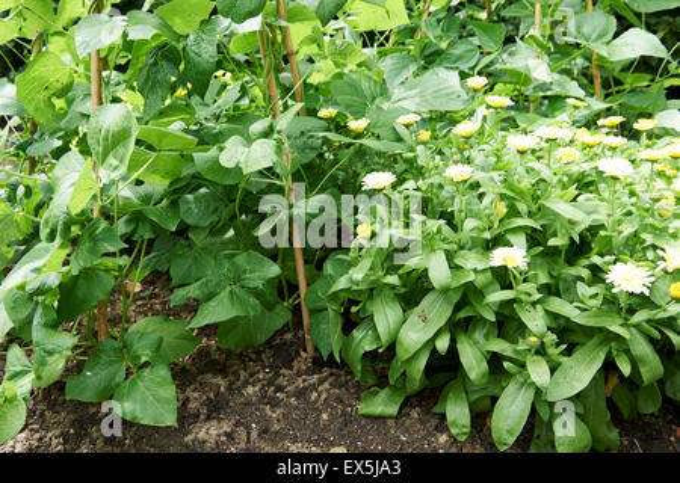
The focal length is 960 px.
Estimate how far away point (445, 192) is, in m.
1.48
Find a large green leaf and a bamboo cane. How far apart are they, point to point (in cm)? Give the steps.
Large green leaf: at (431, 92), depth: about 157.8 cm
Bamboo cane: at (290, 199), depth: about 147.4 cm
Offset in the image plane: about 29.0 cm
Depth offset = 157.8 - 147.4 = 10.4 cm
Straight-line distance = sqrt(offset in the image plane^2 + depth offset^2) = sqrt(29.0^2 + 10.4^2) = 30.8 cm
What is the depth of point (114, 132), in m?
1.31
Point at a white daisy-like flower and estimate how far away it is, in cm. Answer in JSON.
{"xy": [629, 278], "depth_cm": 129.5}
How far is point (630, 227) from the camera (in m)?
1.38
